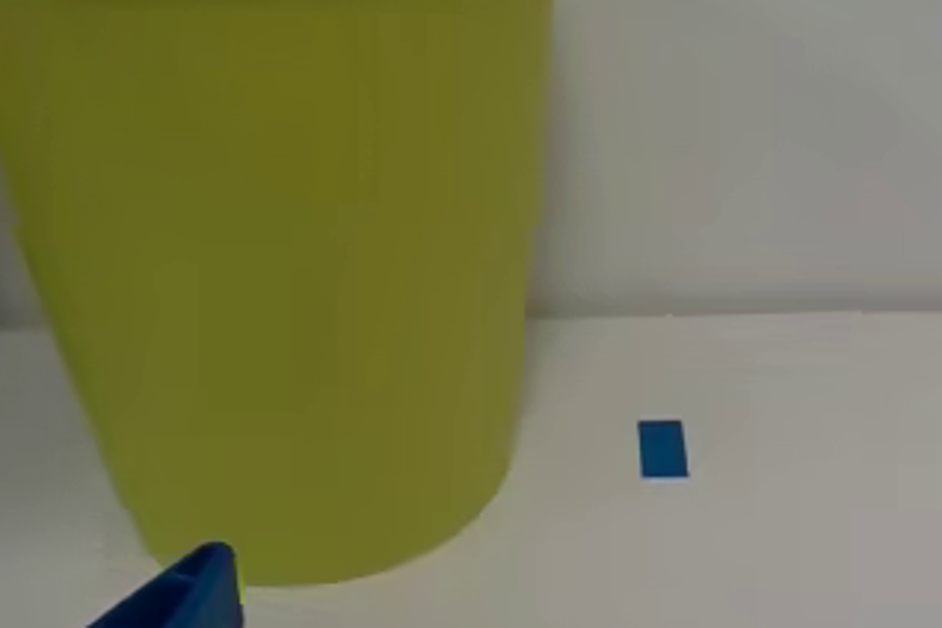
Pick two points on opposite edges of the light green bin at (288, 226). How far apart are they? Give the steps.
Real size ≈ 17.1 cm
Edges: (10, 207), (540, 207)
Size in the image = 540 - 10 = 530 px
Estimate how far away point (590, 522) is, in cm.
44.2
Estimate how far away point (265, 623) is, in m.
0.394
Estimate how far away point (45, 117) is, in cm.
32.1
